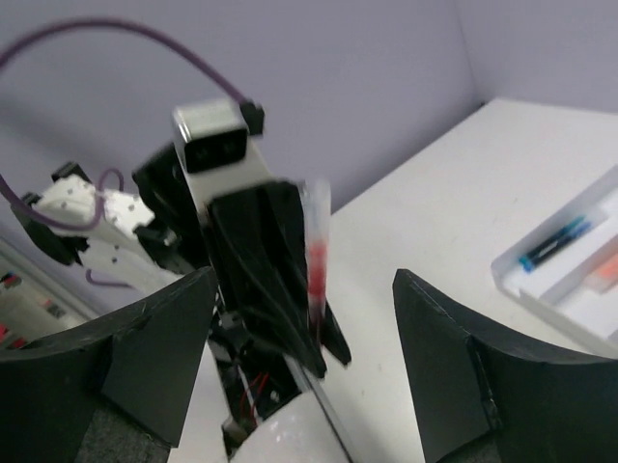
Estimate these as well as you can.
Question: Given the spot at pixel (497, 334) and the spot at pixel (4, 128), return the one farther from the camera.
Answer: The spot at pixel (4, 128).

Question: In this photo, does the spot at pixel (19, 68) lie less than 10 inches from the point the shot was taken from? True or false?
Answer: False.

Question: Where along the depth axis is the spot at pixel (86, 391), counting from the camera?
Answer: About 2.7 inches.

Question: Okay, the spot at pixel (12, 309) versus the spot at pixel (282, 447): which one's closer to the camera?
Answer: The spot at pixel (282, 447).

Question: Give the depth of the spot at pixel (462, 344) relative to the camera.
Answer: About 3.1 inches.

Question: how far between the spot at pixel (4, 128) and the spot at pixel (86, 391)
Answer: About 27.7 inches.

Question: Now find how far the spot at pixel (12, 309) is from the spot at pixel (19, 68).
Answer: About 25.7 inches.

